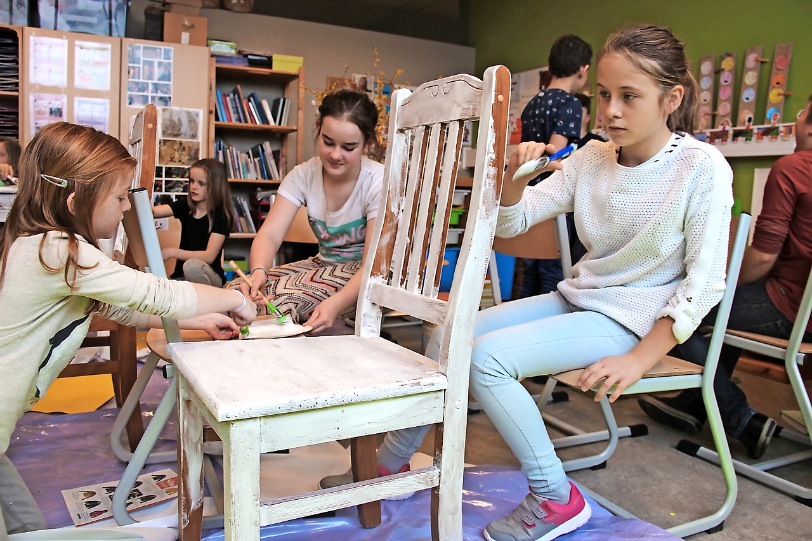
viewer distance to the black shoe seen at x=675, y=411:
284 cm
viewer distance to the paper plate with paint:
206 cm
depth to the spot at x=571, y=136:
321 cm
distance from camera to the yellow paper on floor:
289 cm
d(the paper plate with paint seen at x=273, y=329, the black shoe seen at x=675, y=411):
146 cm
